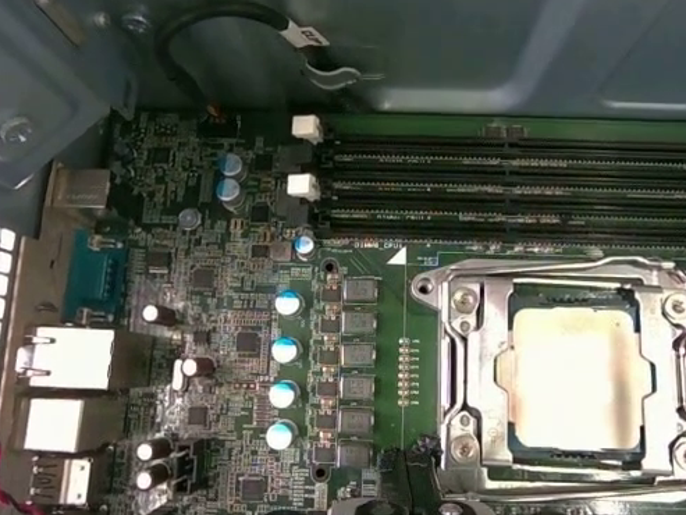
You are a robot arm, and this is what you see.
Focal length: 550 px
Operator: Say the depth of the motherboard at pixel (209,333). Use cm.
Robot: 18.7 cm.
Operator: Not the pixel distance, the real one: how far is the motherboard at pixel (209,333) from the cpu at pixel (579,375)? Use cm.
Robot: 12.1 cm.
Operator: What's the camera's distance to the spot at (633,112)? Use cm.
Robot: 18.9 cm.
